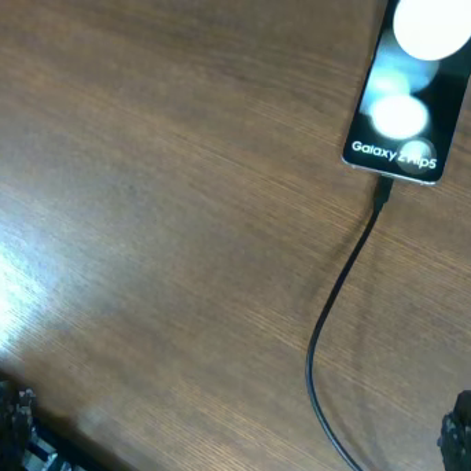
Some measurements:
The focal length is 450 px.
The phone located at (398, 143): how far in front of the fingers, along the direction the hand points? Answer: The phone located at (398, 143) is 25.4 cm ahead.
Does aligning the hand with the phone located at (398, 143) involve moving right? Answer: Yes.
